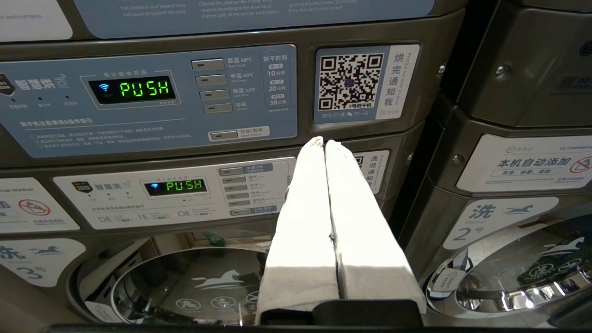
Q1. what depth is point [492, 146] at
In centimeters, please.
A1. 40.8

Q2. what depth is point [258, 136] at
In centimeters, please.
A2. 33.7

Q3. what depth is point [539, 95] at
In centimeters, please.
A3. 34.5

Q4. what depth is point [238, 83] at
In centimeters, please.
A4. 28.9

